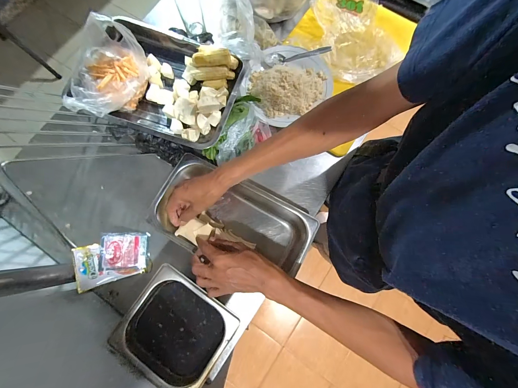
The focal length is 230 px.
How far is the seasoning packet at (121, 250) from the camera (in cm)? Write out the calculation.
Edges: (99, 252), (148, 252)
True size ≈ 10.4 cm
Size in the image = 148 - 99 = 49 px
Distance = focal length · true size / size in the image = 230 · 10.4 / 49 = 48.8 cm
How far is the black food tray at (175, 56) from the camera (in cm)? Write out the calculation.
Edges: (113, 20), (242, 63)
True size ≈ 30.3 cm
Size in the image = √((242 - 113)² + (63 - 20)²) = 136 px
Distance = focal length · true size / size in the image = 230 · 30.3 / 136 = 51.2 cm
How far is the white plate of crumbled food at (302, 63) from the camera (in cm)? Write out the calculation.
Edges: (263, 116), (331, 71)
True size ≈ 19.7 cm
Size in the image = √((331 - 263)² + (116 - 71)²) = 82 px
Distance = focal length · true size / size in the image = 230 · 19.7 / 82 = 55.3 cm
